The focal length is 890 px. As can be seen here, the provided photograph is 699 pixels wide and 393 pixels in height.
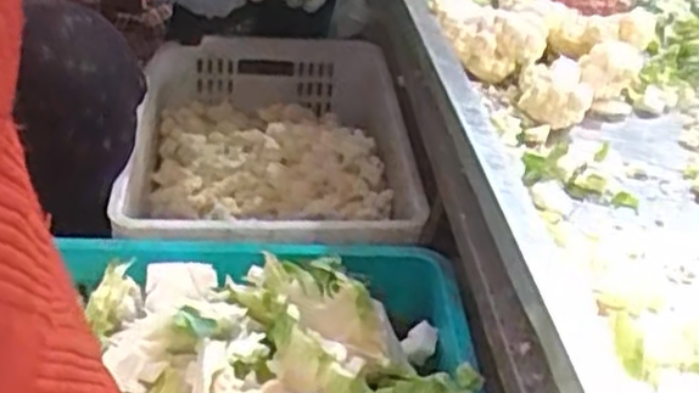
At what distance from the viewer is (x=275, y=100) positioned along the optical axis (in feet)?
4.603

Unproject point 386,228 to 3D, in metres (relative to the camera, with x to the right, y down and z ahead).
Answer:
(0.041, 0.035, 0.975)

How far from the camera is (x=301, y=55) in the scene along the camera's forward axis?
4.581 feet

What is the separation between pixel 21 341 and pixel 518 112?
30.73 inches

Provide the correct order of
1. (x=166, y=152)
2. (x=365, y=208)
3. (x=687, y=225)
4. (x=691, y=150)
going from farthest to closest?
(x=166, y=152)
(x=365, y=208)
(x=691, y=150)
(x=687, y=225)

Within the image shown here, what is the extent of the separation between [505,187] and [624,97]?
14.15 inches

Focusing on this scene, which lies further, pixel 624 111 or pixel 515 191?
pixel 624 111

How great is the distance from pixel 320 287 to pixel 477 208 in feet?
0.658

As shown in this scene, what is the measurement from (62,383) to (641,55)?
3.027 feet

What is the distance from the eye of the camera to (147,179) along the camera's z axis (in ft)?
4.029

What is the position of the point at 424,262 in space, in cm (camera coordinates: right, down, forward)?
(7.5, 6.6, 89.2)

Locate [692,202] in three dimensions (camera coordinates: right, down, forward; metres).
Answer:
(0.328, 0.006, 0.852)

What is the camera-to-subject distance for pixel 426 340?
87.3 cm

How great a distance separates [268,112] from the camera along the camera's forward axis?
1.391 m

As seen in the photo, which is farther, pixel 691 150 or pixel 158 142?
pixel 158 142

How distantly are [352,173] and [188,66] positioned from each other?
1.281 ft

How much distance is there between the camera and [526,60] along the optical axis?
98.6cm

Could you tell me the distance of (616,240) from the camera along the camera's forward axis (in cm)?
76.7

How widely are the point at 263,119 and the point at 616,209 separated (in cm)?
68.0

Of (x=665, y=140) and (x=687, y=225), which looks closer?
(x=687, y=225)

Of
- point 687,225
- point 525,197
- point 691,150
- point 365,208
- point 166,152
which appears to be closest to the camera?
point 525,197

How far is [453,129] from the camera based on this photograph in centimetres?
82.9

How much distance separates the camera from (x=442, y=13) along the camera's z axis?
1033 millimetres
